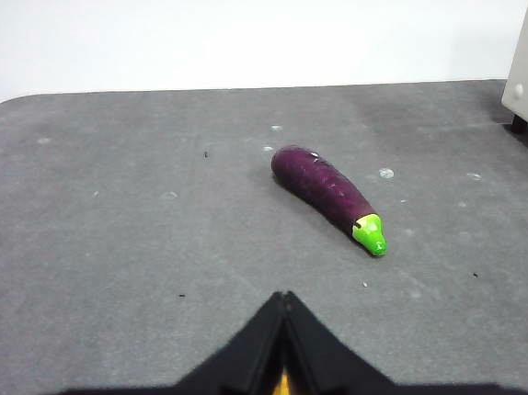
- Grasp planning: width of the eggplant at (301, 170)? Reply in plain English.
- That'd be about 0.039 m.
